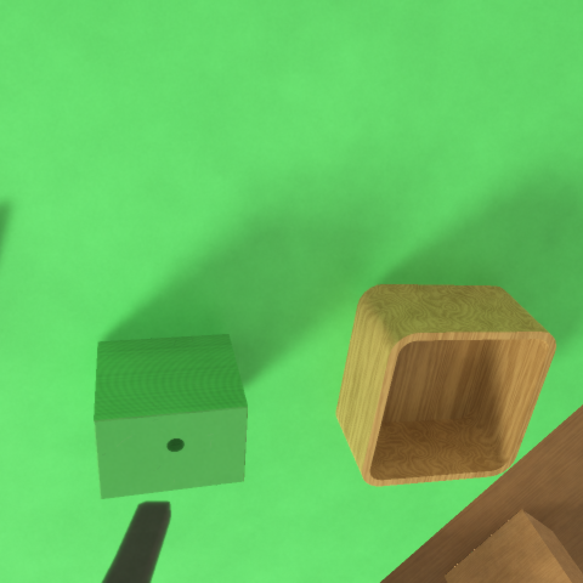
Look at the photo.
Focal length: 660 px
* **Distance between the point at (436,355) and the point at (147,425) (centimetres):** 18 centimeters
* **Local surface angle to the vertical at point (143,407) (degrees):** 0°
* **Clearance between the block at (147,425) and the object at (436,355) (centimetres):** 7 centimeters
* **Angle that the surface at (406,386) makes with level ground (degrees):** 0°
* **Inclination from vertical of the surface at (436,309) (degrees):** 0°
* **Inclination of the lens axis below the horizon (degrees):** 59°
